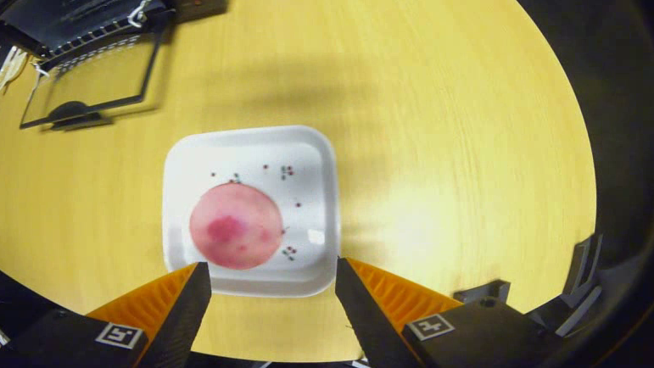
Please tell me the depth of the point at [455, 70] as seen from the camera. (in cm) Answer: 24.8 cm
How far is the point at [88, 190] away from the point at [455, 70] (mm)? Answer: 448 mm
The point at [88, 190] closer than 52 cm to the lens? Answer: Yes
